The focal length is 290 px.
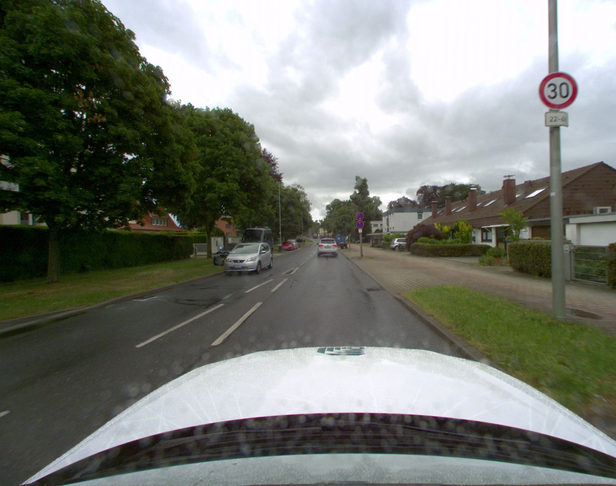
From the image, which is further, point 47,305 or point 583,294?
point 47,305

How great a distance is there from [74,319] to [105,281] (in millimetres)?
6140

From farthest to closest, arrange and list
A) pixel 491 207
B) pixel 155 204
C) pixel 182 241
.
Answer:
pixel 182 241 > pixel 491 207 > pixel 155 204

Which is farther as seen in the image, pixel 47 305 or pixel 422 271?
pixel 422 271

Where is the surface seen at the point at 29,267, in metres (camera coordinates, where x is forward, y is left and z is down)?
(14.01, 12.01, 1.05)

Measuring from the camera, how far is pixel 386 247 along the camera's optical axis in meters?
35.8

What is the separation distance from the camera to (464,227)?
79.2ft

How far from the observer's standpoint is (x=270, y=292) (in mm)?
8676

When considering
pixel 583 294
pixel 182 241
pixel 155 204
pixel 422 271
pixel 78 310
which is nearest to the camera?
pixel 583 294

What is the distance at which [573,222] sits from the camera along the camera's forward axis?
13.1 m

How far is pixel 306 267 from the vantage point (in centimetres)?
1568

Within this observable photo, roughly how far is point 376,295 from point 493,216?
1884cm

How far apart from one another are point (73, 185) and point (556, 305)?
1410 centimetres

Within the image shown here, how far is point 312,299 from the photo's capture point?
293 inches

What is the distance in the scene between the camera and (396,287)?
333 inches

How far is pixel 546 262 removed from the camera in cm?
869

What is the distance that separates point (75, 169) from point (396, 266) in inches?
535

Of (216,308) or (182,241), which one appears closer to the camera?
(216,308)

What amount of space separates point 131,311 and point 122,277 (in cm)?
718

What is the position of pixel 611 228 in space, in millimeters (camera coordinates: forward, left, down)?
(11347, -13324, -592)

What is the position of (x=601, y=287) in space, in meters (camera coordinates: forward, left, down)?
(6.42, -7.23, 1.10)

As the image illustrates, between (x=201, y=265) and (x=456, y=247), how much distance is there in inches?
693

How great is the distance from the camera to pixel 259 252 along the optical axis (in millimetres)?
15077
